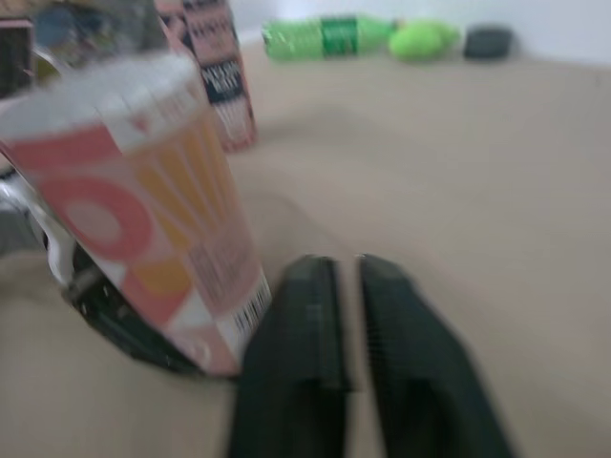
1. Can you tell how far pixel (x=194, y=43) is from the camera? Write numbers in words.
Thirty-three centimetres
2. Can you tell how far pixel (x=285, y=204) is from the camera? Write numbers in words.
Thirty-one centimetres
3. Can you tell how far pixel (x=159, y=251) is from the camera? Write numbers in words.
Fourteen centimetres
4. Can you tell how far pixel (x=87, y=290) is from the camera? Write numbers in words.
Twenty centimetres
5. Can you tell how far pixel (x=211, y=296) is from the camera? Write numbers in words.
Sixteen centimetres
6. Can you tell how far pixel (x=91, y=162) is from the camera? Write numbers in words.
Eleven centimetres
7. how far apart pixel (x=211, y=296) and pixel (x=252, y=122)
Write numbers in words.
Twenty-eight centimetres
